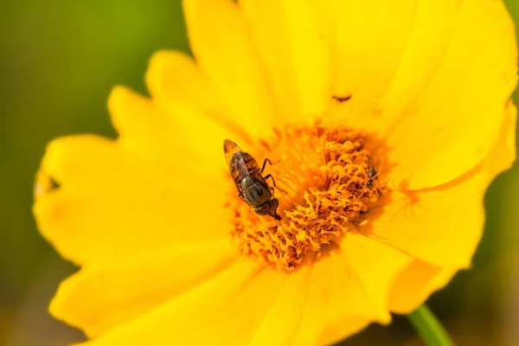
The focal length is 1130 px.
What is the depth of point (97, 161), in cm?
10.7
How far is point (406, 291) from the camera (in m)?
0.08
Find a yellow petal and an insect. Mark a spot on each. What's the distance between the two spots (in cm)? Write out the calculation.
Yellow petal: pixel (122, 201), depth ≈ 10.6 cm
Insect: pixel (251, 180), depth ≈ 9.5 cm
Offset across the image ≈ 1.2 cm
Depth offset = 10.6 - 9.5 = 1.1 cm
Distance = √(offset across the image² + depth offset²) = √(1.2² + 1.1²) = 1.6 cm
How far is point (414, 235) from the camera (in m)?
0.09
